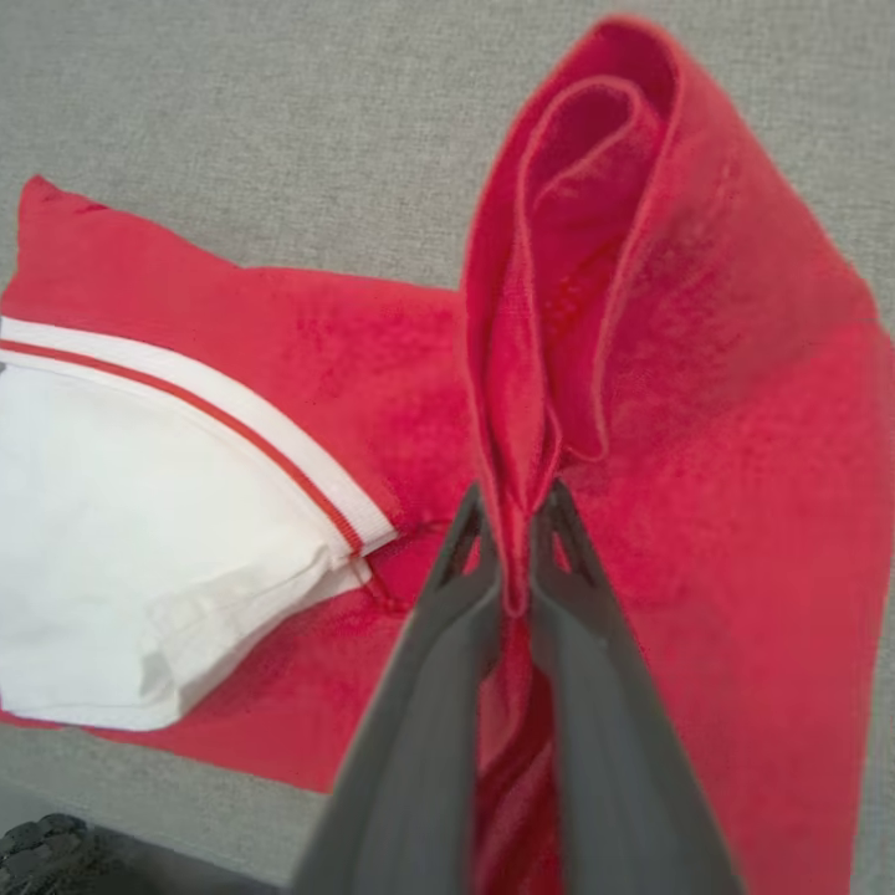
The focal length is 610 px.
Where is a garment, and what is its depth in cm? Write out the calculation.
Position in the image: (351, 362)
Endpoints: (0, 382), (894, 498)
Span in pixels = sqrt((894 - 0)**2 + (498 - 382)**2) = 901 px
Physical span ~ 29.1 cm
Depth = focal length * physical span / span in pixels = 610 * 29.1 / 901 = 19.7 cm
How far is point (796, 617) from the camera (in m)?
0.172
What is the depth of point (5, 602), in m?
0.195
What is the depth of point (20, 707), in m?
0.193
